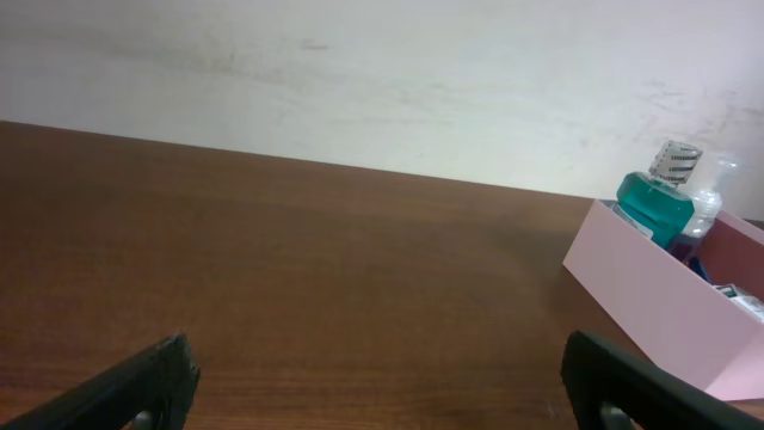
Give the distance from the end effector fingertips to the teal mouthwash bottle. Round it.
Answer: Approx. 39 cm
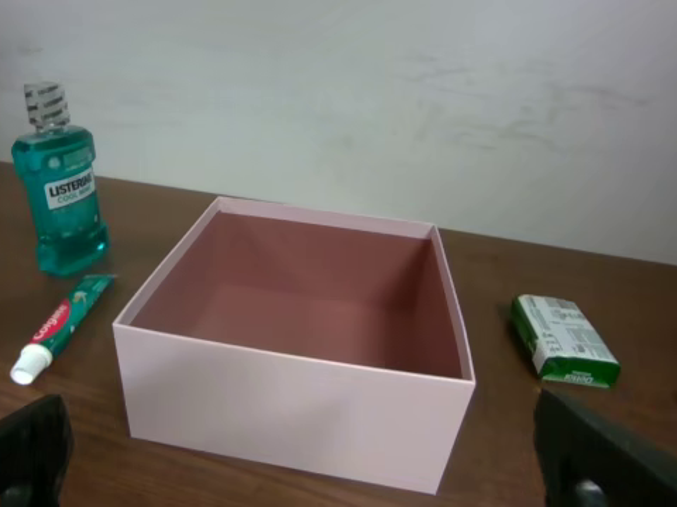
Give the distance from the end effector fingertips to the teal mouthwash bottle. Round it.
Answer: Approx. 39 cm
